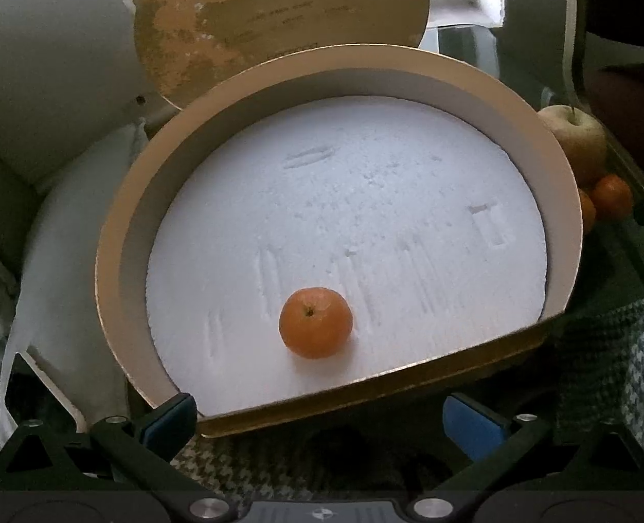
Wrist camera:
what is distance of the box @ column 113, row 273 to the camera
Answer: 11 inches
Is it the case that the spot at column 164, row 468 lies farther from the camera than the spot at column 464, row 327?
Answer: No
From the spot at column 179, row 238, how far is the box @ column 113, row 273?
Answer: 3 inches
